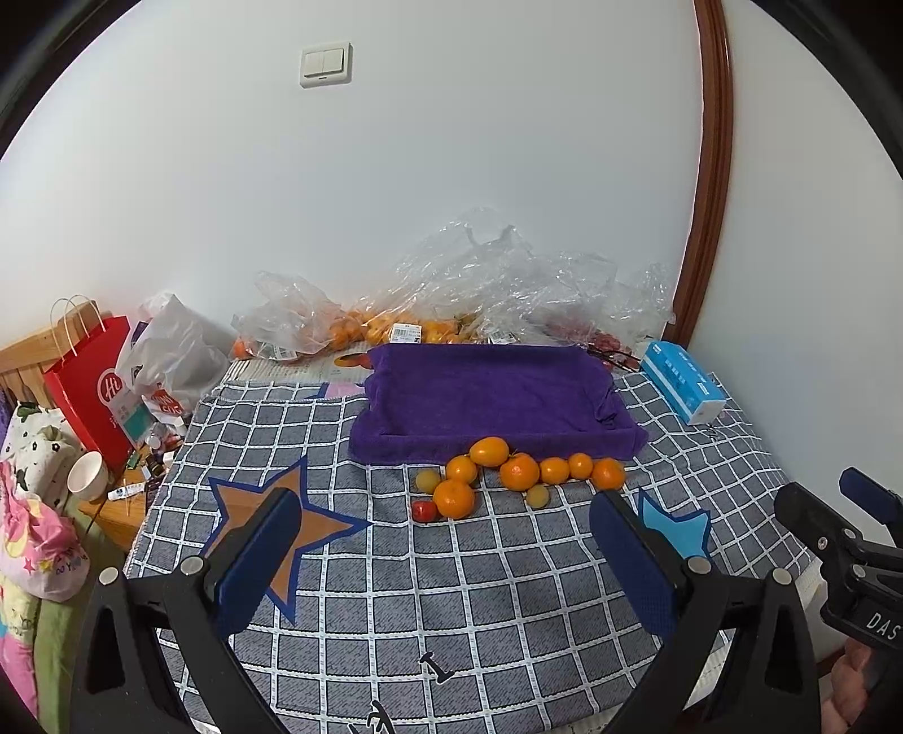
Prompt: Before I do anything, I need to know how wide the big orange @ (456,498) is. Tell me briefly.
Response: My estimate is 1.6 inches.

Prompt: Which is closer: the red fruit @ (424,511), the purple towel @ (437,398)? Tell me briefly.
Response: The closer one is the red fruit.

